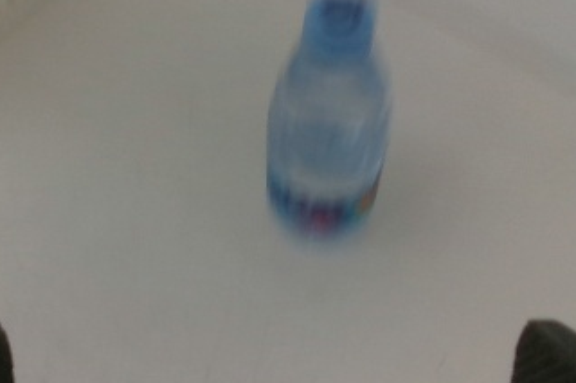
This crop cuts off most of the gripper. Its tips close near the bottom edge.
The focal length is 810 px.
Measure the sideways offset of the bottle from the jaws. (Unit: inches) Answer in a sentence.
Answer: It comes to 1.8 inches to the right.
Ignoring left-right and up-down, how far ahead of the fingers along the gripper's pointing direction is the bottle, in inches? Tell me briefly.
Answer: Close to 11.0 inches.
